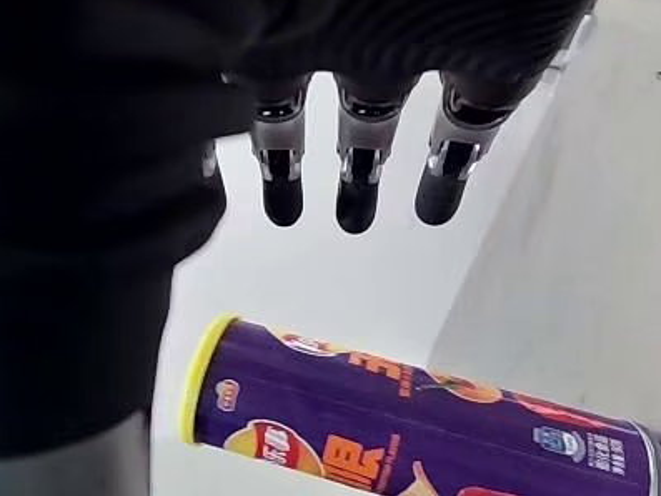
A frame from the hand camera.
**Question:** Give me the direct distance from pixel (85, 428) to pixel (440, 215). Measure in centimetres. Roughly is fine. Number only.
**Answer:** 15

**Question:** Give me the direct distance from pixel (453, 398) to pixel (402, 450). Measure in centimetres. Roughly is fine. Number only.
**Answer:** 3

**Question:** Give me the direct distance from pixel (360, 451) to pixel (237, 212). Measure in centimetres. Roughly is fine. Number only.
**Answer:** 58

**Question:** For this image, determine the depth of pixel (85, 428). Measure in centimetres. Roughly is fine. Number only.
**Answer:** 6

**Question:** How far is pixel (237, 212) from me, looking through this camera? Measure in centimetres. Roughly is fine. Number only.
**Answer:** 74

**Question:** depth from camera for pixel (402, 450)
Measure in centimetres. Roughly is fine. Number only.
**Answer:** 19

